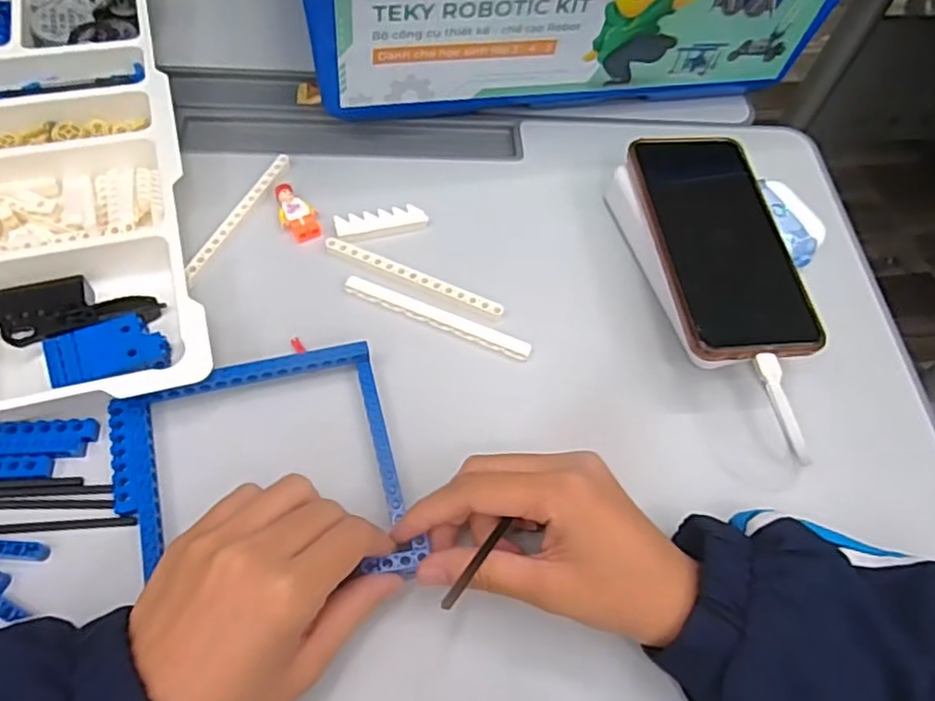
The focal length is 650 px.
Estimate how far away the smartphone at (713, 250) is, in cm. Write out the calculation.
Edge pixels: (673, 138), (762, 354)
Physical size across the line of sight: about 13.9 cm
Size in pixels = sqrt((762 - 673)^2 + (354 - 138)^2) = 234 px
Distance from the camera = focal length * physical size / size in pixels = 650 * 13.9 / 234 = 38.6 cm
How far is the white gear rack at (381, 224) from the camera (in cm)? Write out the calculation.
Edge pixels: (334, 231), (428, 216)
Physical size across the line of sight: about 6.1 cm
Size in pixels = sqrt((428 - 334)^2 + (231 - 216)^2) = 95 px
Distance from the camera = focal length * physical size / size in pixels = 650 * 6.1 / 95 = 41.7 cm
